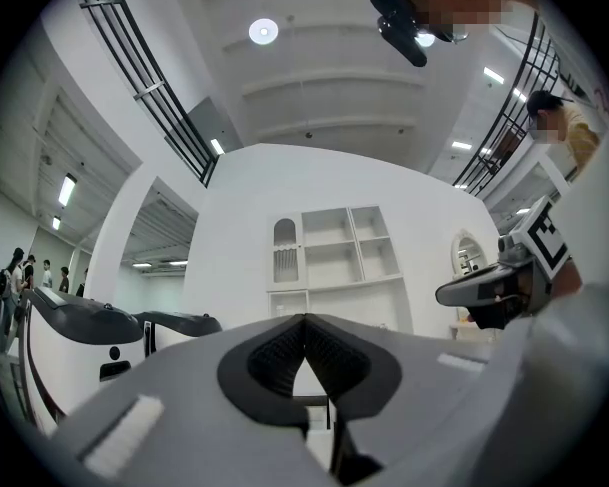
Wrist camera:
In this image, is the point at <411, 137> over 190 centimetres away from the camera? Yes.
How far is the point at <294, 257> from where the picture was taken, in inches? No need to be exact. 44 inches.
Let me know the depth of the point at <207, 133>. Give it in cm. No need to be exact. 306 centimetres.
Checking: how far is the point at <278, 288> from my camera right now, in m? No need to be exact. 1.04 metres.
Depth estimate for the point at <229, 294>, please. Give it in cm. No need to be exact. 133 centimetres.
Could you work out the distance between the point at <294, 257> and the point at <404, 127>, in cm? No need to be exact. 625 centimetres.
